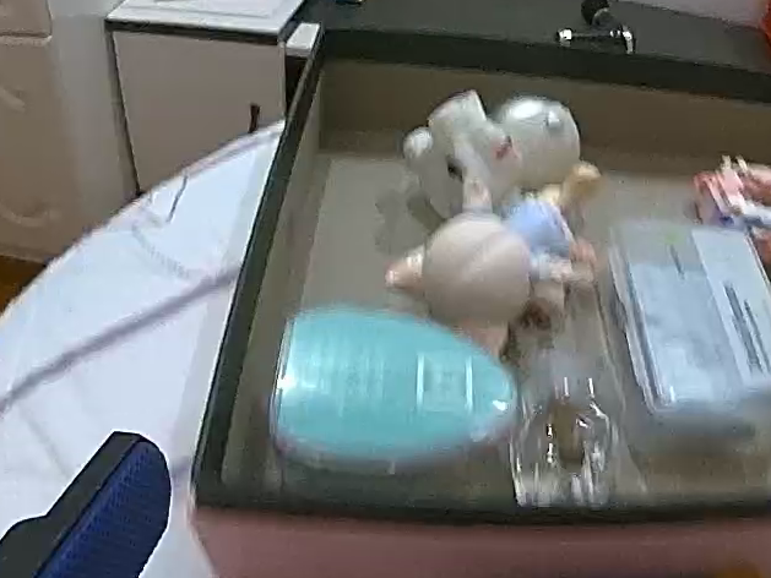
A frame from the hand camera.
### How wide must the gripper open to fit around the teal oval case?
Around 6.8 cm across.

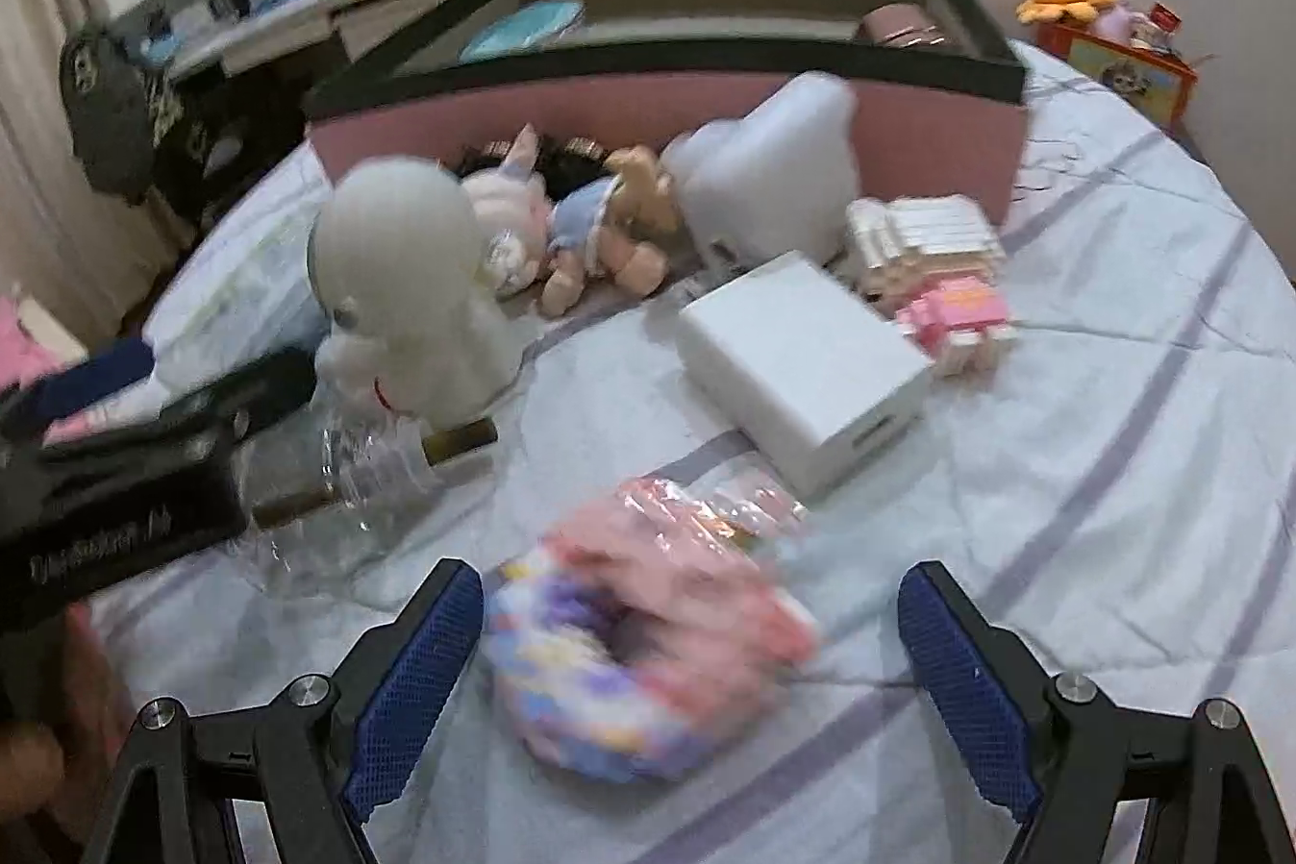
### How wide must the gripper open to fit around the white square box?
Around 5.2 cm across.

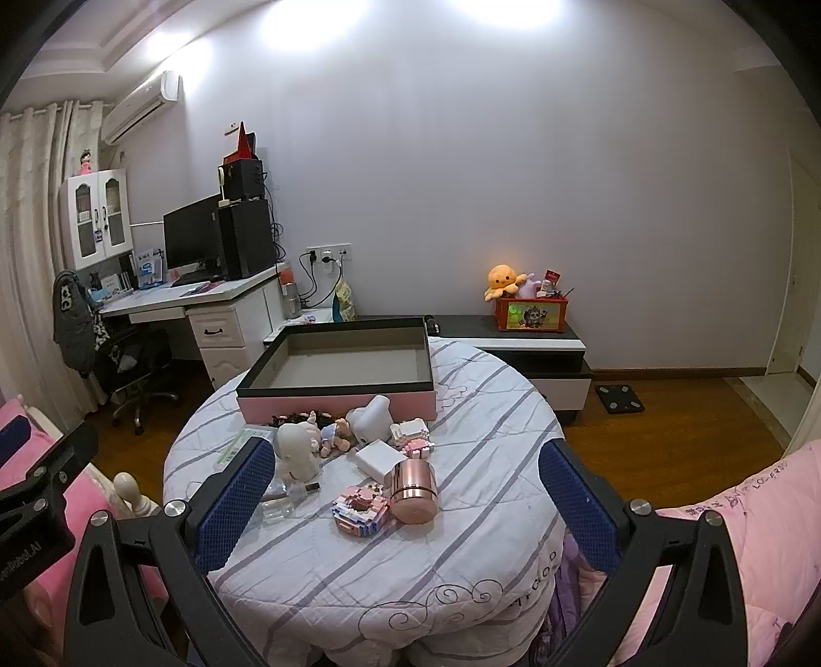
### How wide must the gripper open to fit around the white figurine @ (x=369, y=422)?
Around 5.1 cm across.

